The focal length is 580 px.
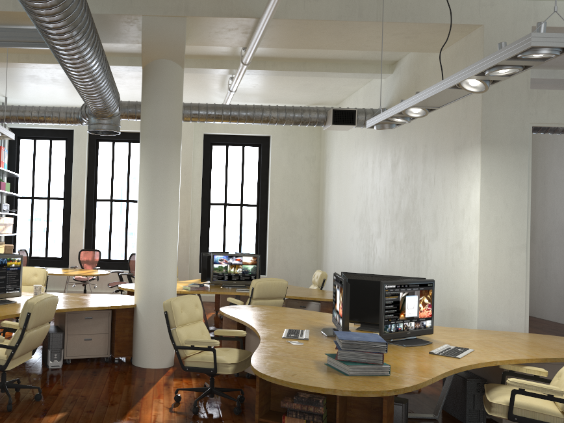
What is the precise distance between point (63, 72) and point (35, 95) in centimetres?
212

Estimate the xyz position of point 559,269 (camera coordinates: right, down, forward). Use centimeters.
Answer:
(565, 123, 1355)

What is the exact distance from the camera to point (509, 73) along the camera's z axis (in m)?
4.64

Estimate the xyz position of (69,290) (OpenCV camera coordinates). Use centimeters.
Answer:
(-487, 185, 1272)

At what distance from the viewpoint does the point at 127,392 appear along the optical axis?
221 inches

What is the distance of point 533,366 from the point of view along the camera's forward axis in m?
5.59

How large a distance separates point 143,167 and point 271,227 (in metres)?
7.13

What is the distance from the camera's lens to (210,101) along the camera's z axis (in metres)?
12.4

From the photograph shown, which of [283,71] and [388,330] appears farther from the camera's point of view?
[283,71]

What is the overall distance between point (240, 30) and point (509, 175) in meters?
3.54

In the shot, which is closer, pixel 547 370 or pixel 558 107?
pixel 547 370

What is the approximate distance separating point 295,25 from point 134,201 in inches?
299

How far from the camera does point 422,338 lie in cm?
576

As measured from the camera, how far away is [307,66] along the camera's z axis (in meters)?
9.64

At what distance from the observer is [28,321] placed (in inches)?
185

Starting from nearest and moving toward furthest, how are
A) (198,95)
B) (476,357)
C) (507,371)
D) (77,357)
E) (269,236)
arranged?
(476,357)
(507,371)
(77,357)
(198,95)
(269,236)

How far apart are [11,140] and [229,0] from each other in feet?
27.5

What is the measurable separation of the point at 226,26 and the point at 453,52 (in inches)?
116

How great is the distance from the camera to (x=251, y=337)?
6.57m

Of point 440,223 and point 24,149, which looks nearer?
point 440,223

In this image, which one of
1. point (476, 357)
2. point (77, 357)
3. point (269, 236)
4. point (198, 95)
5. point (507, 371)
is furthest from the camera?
point (269, 236)

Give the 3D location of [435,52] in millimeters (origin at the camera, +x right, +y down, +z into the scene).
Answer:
(1969, -2110, 8285)

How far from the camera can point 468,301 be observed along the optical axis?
24.1 ft
